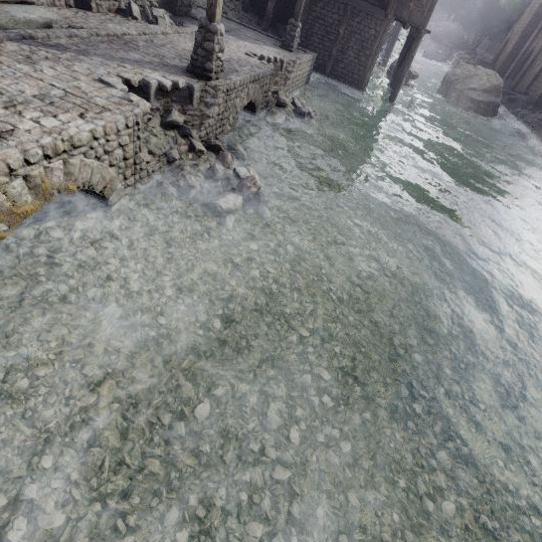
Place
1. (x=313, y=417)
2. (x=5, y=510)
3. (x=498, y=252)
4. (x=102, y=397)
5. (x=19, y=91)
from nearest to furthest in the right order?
1. (x=5, y=510)
2. (x=102, y=397)
3. (x=313, y=417)
4. (x=19, y=91)
5. (x=498, y=252)

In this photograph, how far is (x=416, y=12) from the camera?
1863 cm

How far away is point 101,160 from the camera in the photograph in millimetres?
5688

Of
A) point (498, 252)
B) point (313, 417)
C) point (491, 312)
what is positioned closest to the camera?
point (313, 417)

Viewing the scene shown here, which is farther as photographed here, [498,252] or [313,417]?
[498,252]

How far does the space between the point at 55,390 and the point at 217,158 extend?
21.7 ft

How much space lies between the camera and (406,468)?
4.77 m

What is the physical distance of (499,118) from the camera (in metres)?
32.1

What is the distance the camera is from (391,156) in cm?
1533

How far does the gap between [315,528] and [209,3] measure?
11.0m

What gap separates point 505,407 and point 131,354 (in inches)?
281

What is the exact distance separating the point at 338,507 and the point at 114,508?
2.72 metres

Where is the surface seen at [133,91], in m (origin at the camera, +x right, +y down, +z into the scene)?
(-3.17, -4.16, 7.63)

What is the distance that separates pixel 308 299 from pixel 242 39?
14.4 metres

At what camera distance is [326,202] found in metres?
9.91

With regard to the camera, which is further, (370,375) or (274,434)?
(370,375)

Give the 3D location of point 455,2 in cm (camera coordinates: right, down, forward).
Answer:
(4373, -6323, 7316)

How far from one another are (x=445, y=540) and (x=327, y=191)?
890 cm

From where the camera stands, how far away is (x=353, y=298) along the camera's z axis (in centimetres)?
715

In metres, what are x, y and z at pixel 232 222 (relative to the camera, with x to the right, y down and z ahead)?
(-0.90, -1.15, 7.59)

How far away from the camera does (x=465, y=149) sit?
2127 cm

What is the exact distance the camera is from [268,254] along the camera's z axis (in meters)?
7.27

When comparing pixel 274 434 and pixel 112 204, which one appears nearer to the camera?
pixel 274 434
